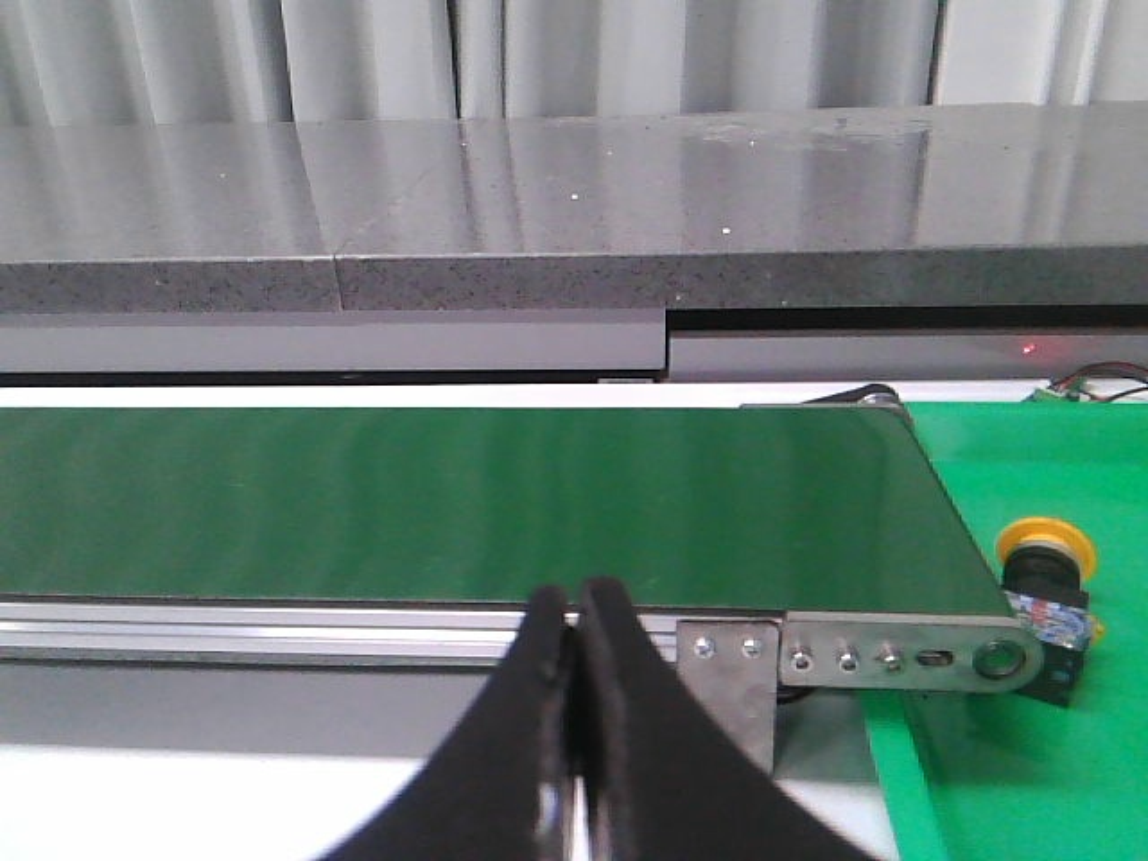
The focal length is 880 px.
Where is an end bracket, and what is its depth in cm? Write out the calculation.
Location: (861, 659)
Opposite edges: (779, 650), (1044, 655)
Size in the image = sqrt((1044 - 779)^2 + (655 - 650)^2) = 265 px
True size: about 8.3 cm
Depth = focal length * true size / size in the image = 880 * 8.3 / 265 = 27.6 cm
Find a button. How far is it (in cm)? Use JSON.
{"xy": [1044, 594], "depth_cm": 35.2}
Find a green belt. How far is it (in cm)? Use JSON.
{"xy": [469, 504], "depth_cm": 35.8}
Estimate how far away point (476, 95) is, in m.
1.104
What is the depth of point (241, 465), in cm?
39.2
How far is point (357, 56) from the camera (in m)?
1.127
